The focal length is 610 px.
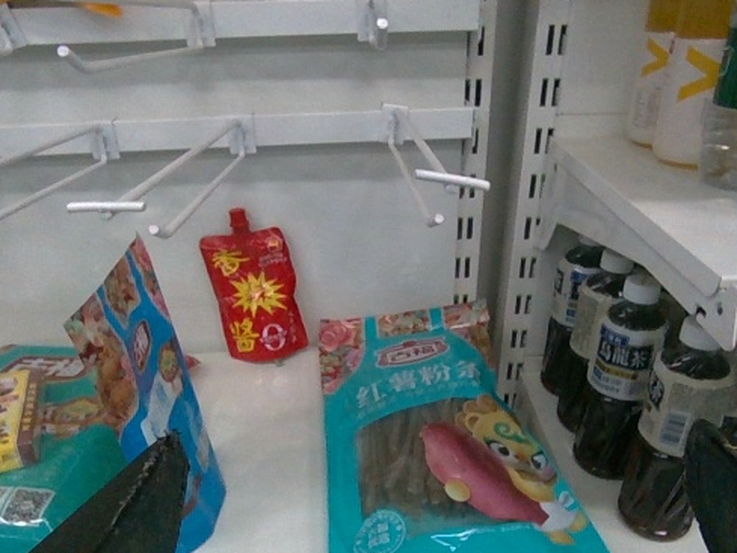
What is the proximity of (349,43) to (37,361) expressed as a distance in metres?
0.441

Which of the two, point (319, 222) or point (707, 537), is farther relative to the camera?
point (319, 222)

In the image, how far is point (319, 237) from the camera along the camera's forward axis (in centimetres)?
68.7

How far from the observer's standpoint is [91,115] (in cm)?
60.0

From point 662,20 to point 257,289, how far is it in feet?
1.551

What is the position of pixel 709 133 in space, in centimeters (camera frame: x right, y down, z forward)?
(26.8, -11.2, 48.4)

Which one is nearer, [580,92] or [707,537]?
[707,537]

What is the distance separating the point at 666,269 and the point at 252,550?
36.7cm

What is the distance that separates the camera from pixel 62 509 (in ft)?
1.459

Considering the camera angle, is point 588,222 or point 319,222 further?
point 319,222

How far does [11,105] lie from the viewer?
0.593 m

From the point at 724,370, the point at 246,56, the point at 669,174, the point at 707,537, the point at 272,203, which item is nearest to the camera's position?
the point at 707,537

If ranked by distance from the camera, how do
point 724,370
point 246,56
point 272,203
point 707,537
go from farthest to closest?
point 272,203, point 246,56, point 724,370, point 707,537

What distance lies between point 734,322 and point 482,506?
220 mm

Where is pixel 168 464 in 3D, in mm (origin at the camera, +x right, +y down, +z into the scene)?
(-30, 28, 90)

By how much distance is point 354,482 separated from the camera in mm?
502

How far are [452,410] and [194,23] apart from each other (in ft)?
1.336

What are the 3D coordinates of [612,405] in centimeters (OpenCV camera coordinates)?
(23.0, 12.2, 56.3)

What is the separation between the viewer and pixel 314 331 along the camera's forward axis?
732 millimetres

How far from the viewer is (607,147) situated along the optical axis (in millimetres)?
612

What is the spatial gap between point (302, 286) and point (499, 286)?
24.4 cm

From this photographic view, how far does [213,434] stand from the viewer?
597 mm

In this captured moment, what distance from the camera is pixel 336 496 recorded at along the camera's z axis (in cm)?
49.2
